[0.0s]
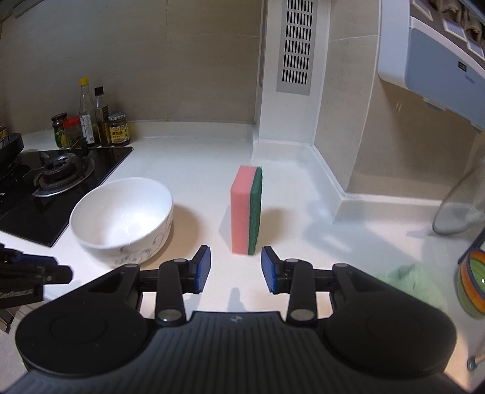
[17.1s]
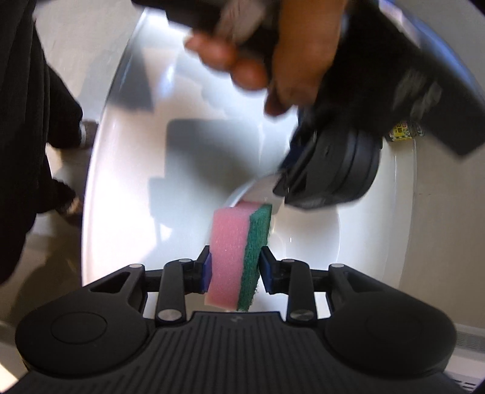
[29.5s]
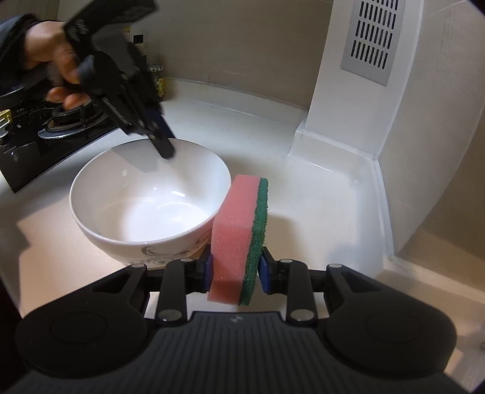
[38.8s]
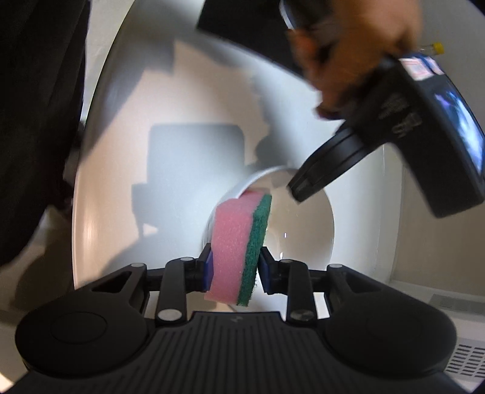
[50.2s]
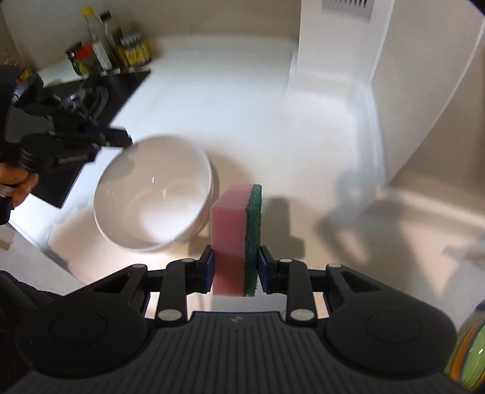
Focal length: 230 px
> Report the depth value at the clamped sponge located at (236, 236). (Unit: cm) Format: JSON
{"value_cm": 11.9}
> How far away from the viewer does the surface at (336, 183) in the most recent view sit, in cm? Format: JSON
{"value_cm": 33.7}
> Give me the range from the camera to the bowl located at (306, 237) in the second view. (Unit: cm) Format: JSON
{"value_cm": 25.6}
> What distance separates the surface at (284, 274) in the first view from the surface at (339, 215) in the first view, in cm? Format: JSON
{"value_cm": 33.8}
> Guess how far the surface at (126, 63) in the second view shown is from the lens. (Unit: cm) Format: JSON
{"value_cm": 15.1}
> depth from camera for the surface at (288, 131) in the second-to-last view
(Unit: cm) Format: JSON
{"value_cm": 30.8}
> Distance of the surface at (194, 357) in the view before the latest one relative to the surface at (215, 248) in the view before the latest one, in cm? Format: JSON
{"value_cm": 8.0}
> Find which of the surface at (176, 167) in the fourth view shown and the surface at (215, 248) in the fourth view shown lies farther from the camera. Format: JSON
{"value": "surface at (176, 167) in the fourth view shown"}
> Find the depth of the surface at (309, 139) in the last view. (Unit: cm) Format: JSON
{"value_cm": 37.9}
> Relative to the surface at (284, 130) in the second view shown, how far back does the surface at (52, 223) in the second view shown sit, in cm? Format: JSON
{"value_cm": 48.5}
